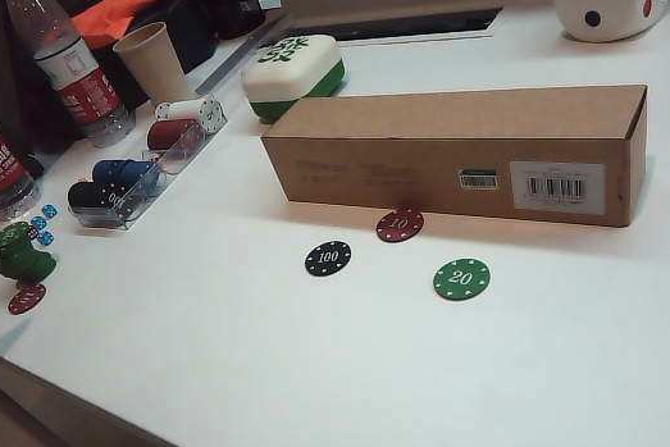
Prompt: Would you say the green chip at [460, 279] is narrower than 0.9 inches?
A. Yes
B. No
Response: B

Prompt: In the frame, which way do you look from the green chip at [460, 279] to find the box at [528, 153]: down or up?
A. up
B. down
Response: A

Prompt: For the red chip at [402, 223] to reach the box at [528, 153], which vertical direction in the image does it need to move?
A. down
B. up
Response: B

Prompt: The green chip at [460, 279] is the target. Which way does the black chip at [328, 258] have to move in the image to reach it, right or left?
A. right
B. left
Response: A

Prompt: Direction check: does moving the box at [528, 153] to the black chip at [328, 258] mean going left or right in the image?
A. right
B. left
Response: B

